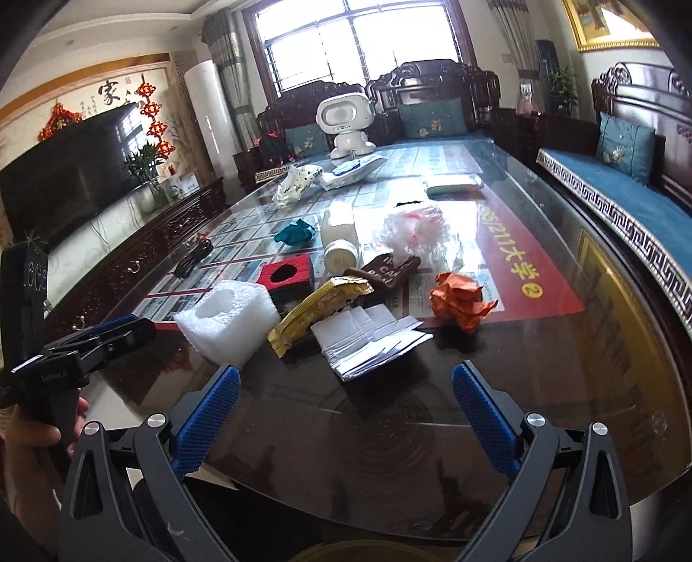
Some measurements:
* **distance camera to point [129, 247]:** 48.6 in
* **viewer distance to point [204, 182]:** 95.4 in
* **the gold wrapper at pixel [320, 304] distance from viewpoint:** 10.1 in
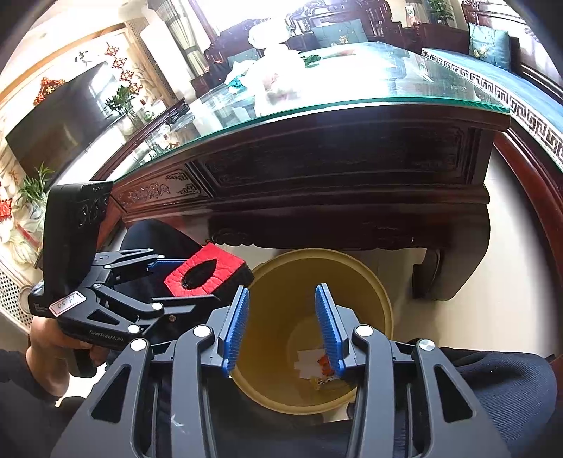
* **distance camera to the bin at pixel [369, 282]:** 12.7 in
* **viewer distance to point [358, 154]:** 9.7 in
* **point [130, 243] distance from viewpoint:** 10.9 in
